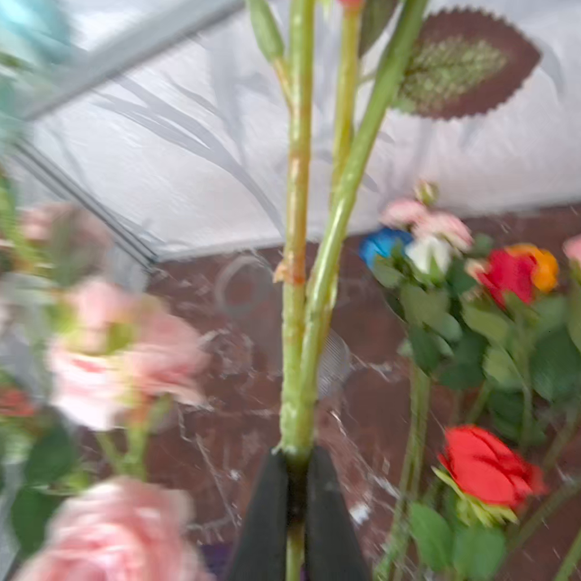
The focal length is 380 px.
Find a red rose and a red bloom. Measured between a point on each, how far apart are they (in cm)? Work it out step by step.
Red rose: pixel (491, 473), depth ≈ 32.4 cm
Red bloom: pixel (506, 273), depth ≈ 39.5 cm
Offset in the image plane ≈ 16.3 cm
Depth offset = 39.5 - 32.4 = 7.1 cm
Total distance = √(offset in the image plane² + depth offset²) = √(16.3² + 7.1²) = 17.8 cm
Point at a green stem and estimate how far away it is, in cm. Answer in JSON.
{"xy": [299, 398], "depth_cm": 9.0}
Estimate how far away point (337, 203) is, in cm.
8.2
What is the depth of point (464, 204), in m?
0.572
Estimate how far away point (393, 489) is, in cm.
40.6
